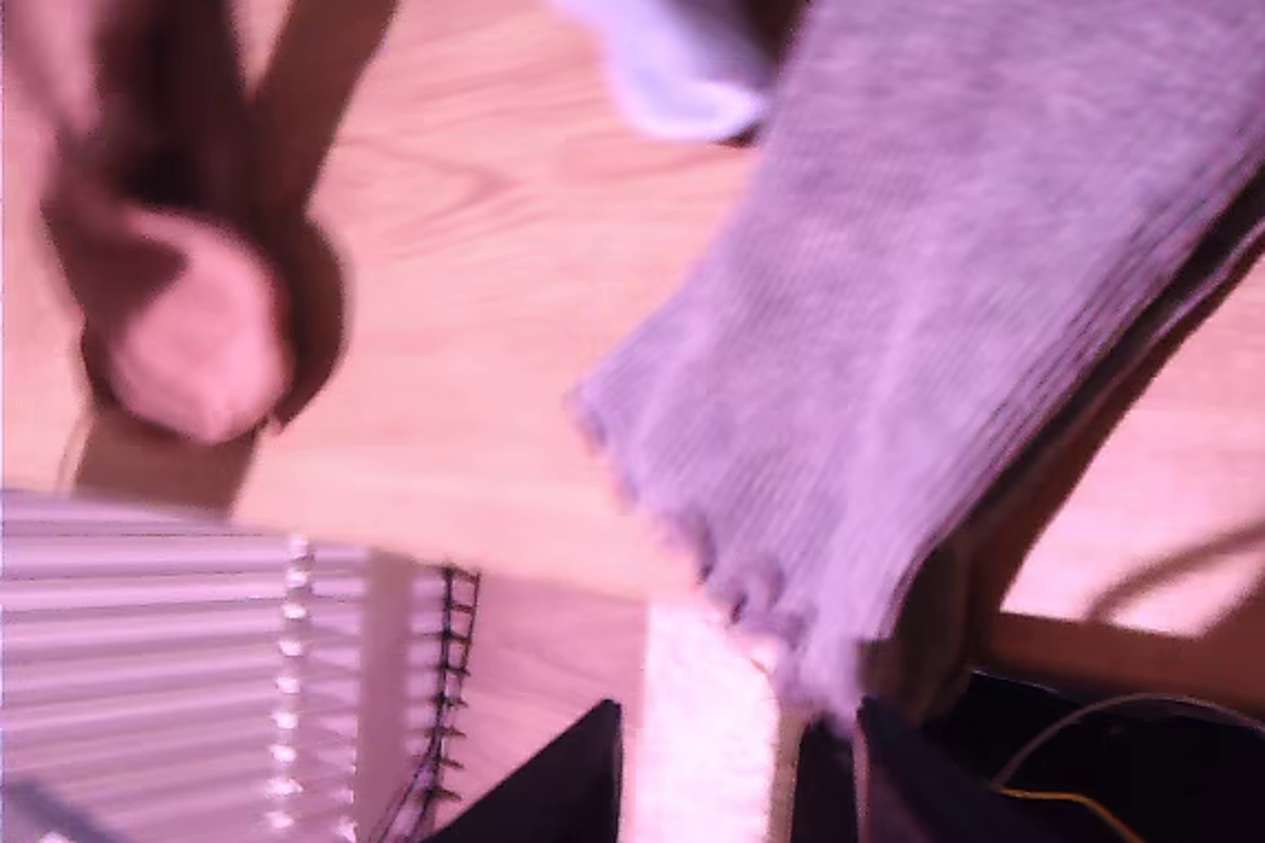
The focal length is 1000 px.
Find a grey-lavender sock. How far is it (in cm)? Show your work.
Location: (994, 179)
Edge pixels: (790, 66), (1126, 367)
Span in the image = sqrt((1126 - 790)^2 + (367 - 66)^2) = 451 px
Actual span: about 7.5 cm
Distance = focal length * actual span / span in the image = 1000 * 7.5 / 451 = 16.6 cm
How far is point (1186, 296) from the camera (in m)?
0.146
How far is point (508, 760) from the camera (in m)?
1.438
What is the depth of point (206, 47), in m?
0.332
